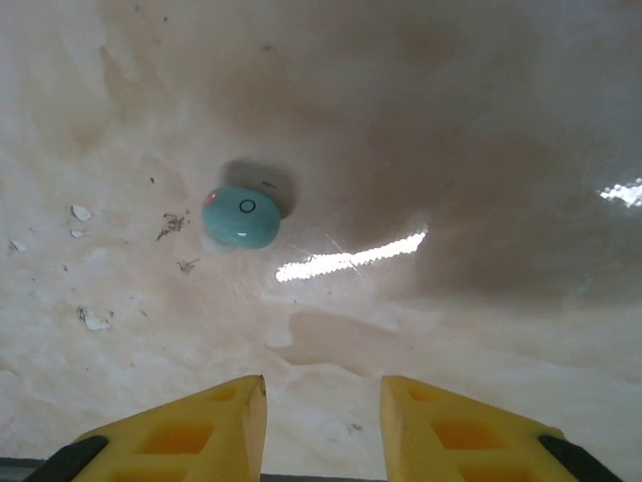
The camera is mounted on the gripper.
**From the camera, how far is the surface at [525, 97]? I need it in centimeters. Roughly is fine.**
8 centimeters

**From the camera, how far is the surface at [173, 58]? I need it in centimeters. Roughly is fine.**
10 centimeters

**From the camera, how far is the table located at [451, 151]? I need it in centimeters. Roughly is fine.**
9 centimeters

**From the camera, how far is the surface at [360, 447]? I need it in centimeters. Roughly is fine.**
15 centimeters

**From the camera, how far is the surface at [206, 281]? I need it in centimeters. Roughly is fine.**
14 centimeters

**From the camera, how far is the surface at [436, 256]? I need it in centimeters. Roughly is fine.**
10 centimeters

